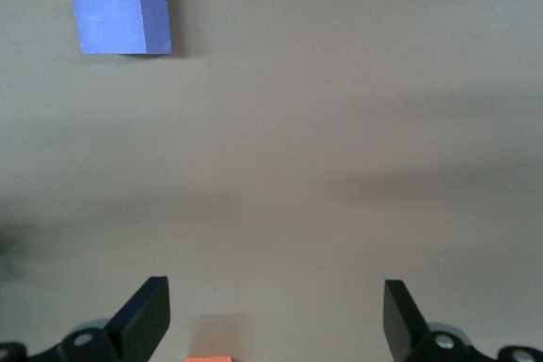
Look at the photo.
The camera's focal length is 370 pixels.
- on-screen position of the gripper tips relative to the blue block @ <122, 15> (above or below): Below.
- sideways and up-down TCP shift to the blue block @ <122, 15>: Left: 5.7 inches, up: 6.4 inches.
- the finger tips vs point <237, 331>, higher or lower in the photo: Higher.
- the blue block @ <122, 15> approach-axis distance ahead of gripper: 6.9 inches.
